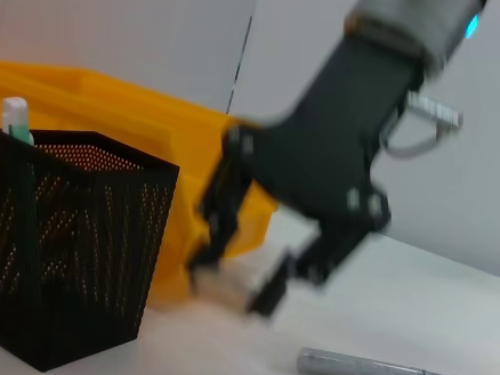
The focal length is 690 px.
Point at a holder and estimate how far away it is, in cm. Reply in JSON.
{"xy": [61, 258], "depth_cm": 34.9}
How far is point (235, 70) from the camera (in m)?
0.900
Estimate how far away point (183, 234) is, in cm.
44.7
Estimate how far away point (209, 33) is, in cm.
82.2
